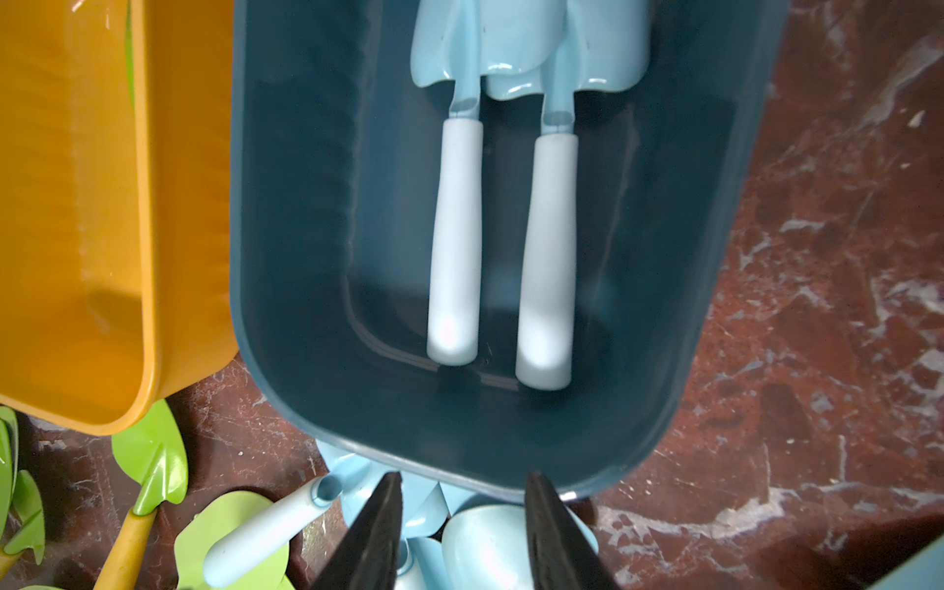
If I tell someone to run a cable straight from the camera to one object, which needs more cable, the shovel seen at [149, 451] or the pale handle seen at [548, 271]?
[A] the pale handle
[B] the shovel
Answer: B
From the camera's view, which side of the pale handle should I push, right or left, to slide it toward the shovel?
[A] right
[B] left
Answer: A
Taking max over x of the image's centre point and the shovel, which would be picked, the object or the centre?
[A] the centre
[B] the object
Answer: A
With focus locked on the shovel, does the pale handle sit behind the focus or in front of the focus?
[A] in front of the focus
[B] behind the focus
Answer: A
